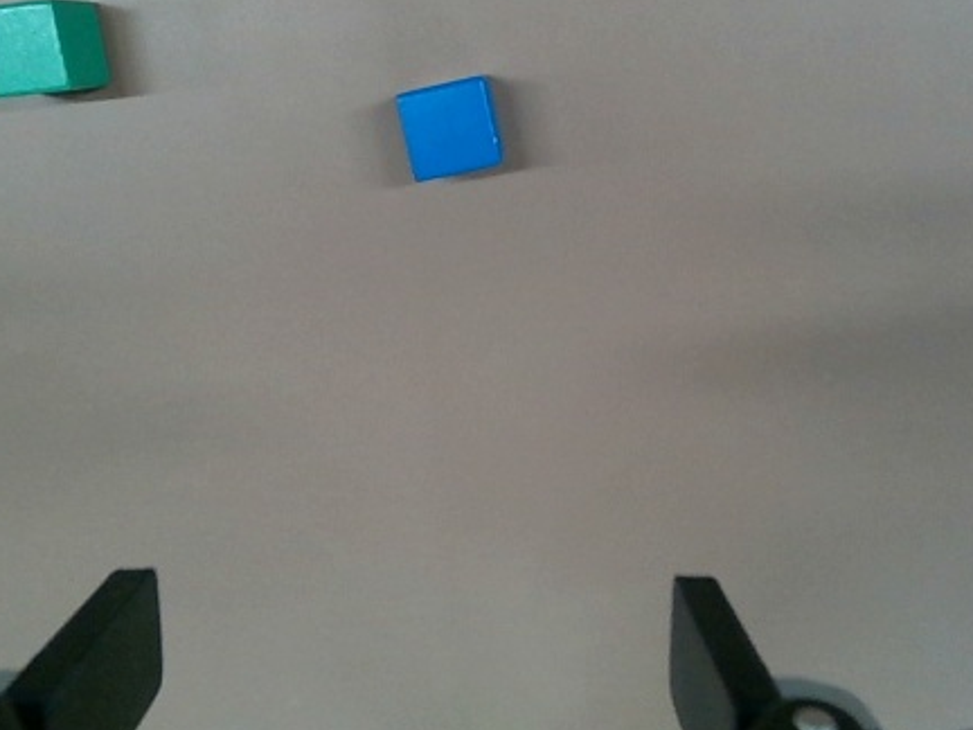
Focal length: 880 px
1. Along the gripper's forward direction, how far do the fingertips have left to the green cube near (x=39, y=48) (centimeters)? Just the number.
34.0
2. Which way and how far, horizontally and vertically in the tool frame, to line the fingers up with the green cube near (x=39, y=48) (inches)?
left: 9.2; up: 5.9
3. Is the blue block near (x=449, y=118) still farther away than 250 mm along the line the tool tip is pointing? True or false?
True.
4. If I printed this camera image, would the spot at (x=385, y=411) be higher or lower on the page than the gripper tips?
Higher.
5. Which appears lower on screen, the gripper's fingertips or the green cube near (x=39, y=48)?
The gripper's fingertips.
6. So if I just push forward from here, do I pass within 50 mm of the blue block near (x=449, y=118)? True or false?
False.
